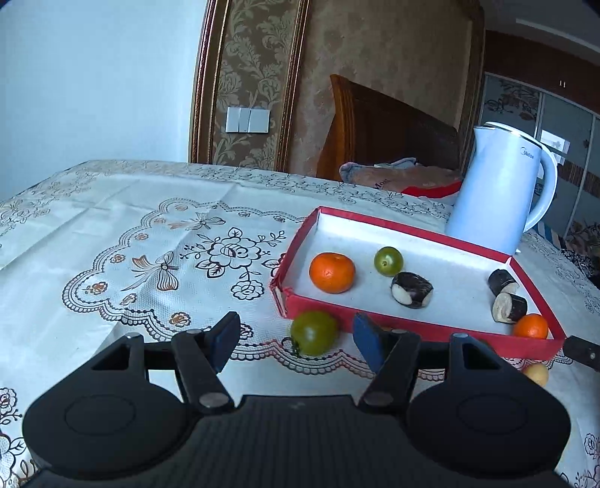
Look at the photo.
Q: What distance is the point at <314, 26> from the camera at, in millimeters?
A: 911
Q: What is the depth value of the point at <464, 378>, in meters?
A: 0.061
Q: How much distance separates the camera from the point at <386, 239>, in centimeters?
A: 36.7
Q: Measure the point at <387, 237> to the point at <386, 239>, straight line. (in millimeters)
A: 4
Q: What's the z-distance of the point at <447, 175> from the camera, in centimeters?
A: 160.0
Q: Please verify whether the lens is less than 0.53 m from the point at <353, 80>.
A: no
